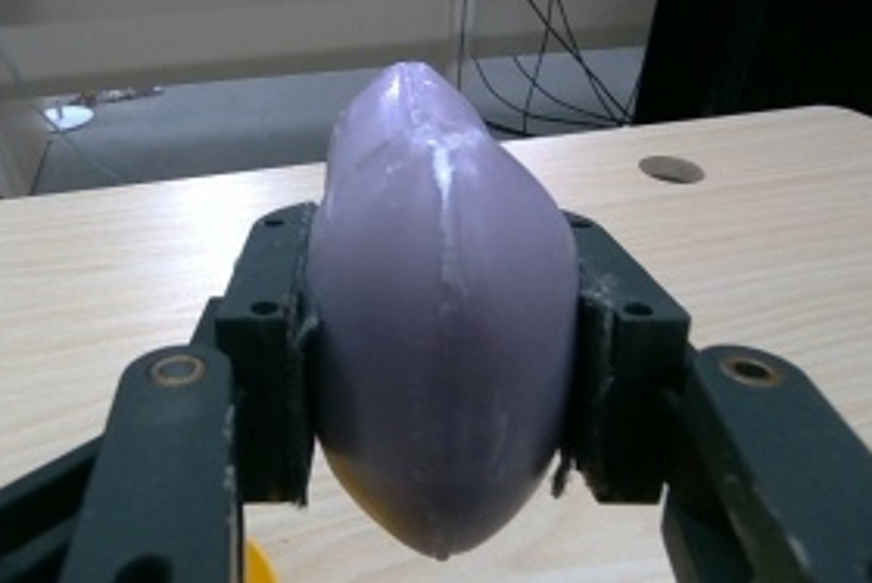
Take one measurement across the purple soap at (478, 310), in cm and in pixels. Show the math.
True span ≈ 3.0 cm
Edge pixels: (319, 310), (574, 310)
Apparent span = 574 - 319 = 255 px
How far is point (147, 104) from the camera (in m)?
2.78
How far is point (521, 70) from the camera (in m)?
2.24
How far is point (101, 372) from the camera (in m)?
0.34
